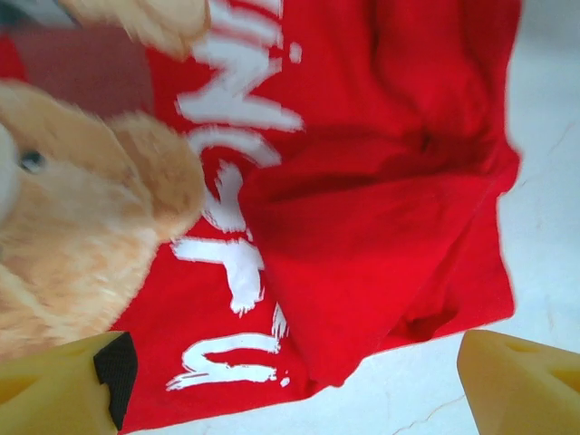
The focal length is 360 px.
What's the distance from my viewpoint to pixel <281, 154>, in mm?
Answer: approx. 167 millimetres
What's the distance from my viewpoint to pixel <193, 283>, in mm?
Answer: approx. 169 millimetres
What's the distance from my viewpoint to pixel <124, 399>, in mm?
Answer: approx. 90 millimetres
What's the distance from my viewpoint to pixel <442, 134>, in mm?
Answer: approx. 196 millimetres
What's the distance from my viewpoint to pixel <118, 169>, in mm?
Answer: approx. 142 millimetres
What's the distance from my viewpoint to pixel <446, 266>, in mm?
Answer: approx. 203 millimetres
